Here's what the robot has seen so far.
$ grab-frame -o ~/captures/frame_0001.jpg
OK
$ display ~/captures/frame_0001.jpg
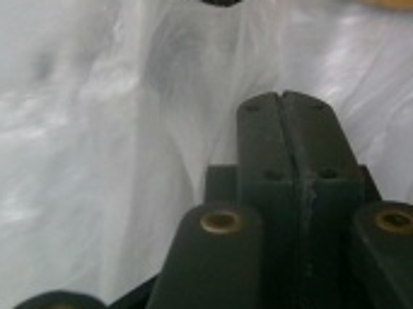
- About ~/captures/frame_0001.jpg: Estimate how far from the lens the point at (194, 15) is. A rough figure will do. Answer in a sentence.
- The distance from the camera to the point at (194, 15) is 13 centimetres.
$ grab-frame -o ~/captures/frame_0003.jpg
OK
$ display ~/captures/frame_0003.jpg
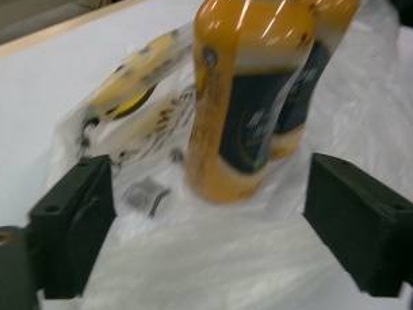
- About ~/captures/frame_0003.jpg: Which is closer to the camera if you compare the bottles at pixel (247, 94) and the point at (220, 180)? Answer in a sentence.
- Of the bottles at pixel (247, 94) and the point at (220, 180), the one in front from the camera's view is the bottles at pixel (247, 94).
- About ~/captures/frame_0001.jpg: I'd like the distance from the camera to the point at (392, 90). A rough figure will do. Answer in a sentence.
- From the lens, the point at (392, 90) is about 13 centimetres away.
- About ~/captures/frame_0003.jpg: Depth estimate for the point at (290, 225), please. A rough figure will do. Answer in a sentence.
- The distance between the lens and the point at (290, 225) is 22 centimetres.
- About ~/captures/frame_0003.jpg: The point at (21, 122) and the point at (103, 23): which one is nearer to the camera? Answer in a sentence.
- Of the point at (21, 122) and the point at (103, 23), the camera is closer to the point at (21, 122).
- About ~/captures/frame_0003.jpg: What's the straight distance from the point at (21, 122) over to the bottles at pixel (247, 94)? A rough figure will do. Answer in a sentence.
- Measured in 3D, the distance from the point at (21, 122) to the bottles at pixel (247, 94) is 23 centimetres.
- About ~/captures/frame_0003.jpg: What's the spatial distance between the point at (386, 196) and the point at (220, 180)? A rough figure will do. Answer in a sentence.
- The real-world distance between the point at (386, 196) and the point at (220, 180) is approximately 13 centimetres.
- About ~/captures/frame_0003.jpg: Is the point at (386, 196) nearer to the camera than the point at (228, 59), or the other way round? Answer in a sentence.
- Of the point at (228, 59) and the point at (386, 196), the camera is closer to the point at (386, 196).
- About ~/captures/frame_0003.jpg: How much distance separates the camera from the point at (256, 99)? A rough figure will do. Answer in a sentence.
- Looking through the camera, the point at (256, 99) is about 15 centimetres away.
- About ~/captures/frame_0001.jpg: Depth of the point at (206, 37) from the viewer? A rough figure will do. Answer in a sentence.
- The z-distance from the camera to the point at (206, 37) is 13 centimetres.
